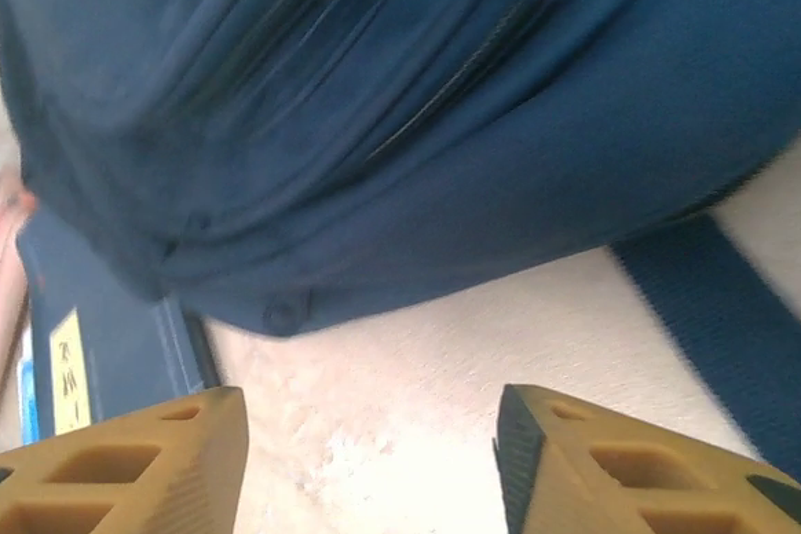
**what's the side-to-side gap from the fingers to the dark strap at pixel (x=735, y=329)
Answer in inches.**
right: 2.9 in

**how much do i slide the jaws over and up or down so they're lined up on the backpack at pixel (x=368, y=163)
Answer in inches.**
left: 0.1 in, up: 1.3 in

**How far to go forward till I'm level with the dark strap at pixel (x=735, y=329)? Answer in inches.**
roughly 0.9 in

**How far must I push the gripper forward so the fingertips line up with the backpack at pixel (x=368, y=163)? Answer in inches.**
roughly 1.6 in

